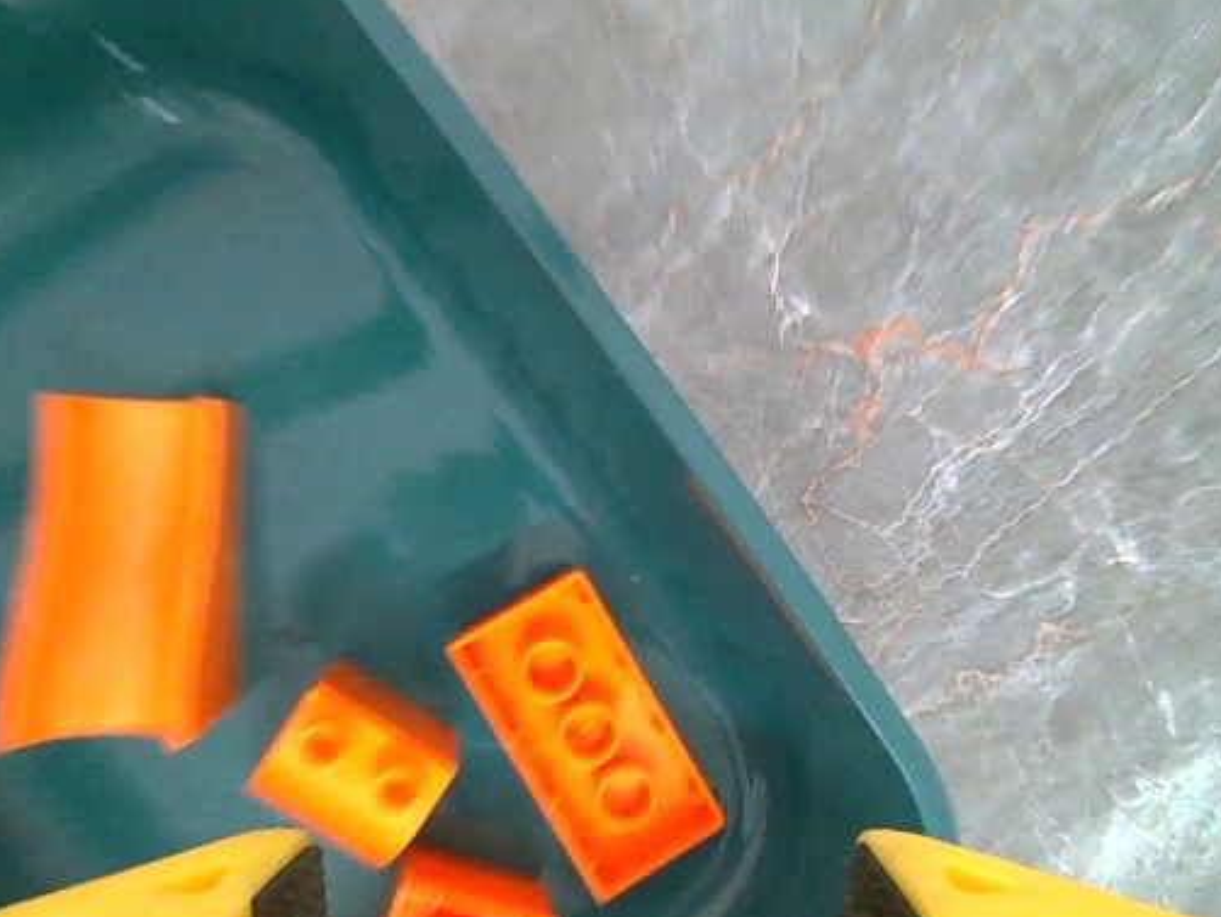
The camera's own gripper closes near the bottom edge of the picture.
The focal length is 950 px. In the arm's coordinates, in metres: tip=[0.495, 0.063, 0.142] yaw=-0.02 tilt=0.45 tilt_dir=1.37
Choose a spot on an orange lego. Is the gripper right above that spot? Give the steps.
Orange lego: at (563, 694)
Spot straight below the gripper: (540, 680)
Offset right in the picture: about 0.005 m
Offset up in the picture: about -0.003 m
Picture right, in the arm's axes = (cos(yaw), sin(yaw)) = (cos(-0.02), sin(-0.02)) = (1.000, -0.020)
Picture up, in the arm's axes = (-sin(yaw), cos(yaw)) = (0.020, 1.000)
Move = offset right * picture right + offset up * picture up = 0.005 * (1.000, -0.020) + (-0.003) * (0.020, 1.000) = (0.005, -0.003) m
New position = tip + move = (0.495, 0.063) + (0.005, -0.003) = (0.500, 0.060) m
Length of the move = sqrt(0.005^2 + (-0.003)^2) = 0.006 m
Lined up (within 0.02 m)? 0.006 < 0.02, so yes
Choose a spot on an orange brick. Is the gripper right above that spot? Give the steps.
Orange brick: at (358, 767)
Spot straight below the gripper: (540, 680)
Offset right in the picture: about -0.035 m
Offset up in the picture: about -0.013 m
Picture right, in the arm's axes = (cos(yaw), sin(yaw)) = (cos(-0.02), sin(-0.02)) = (1.000, -0.020)
Picture up, in the arm's axes = (-sin(yaw), cos(yaw)) = (0.020, 1.000)
Move = offset right * picture right + offset up * picture up = -0.035 * (1.000, -0.020) + (-0.013) * (0.020, 1.000) = (-0.035, -0.012) m
New position = tip + move = (0.495, 0.063) + (-0.035, -0.012) = (0.460, 0.051) m
Length of the move = sqrt((-0.035)^2 + (-0.012)^2) = 0.037 m
Lined up (within 0.02 m)? 0.037 >= 0.02, so no
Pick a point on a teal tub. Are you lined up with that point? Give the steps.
Teal tub: at (142, 171)
Spot straight below the gripper: (540, 680)
Offset right in the picture: about -0.082 m
Offset up in the picture: about 0.106 m
Picture right, in the arm's axes = (cos(yaw), sin(yaw)) = (cos(-0.02), sin(-0.02)) = (1.000, -0.020)
Picture up, in the arm's axes = (-sin(yaw), cos(yaw)) = (0.020, 1.000)
Move = offset right * picture right + offset up * picture up = -0.082 * (1.000, -0.020) + 0.106 * (0.020, 1.000) = (-0.080, 0.108) m
New position = tip + move = (0.495, 0.063) + (-0.080, 0.108) = (0.415, 0.171) m
Length of the move = sqrt((-0.080)^2 + 0.108^2) = 0.134 m
Lined up (within 0.02 m)? 0.134 >= 0.02, so no
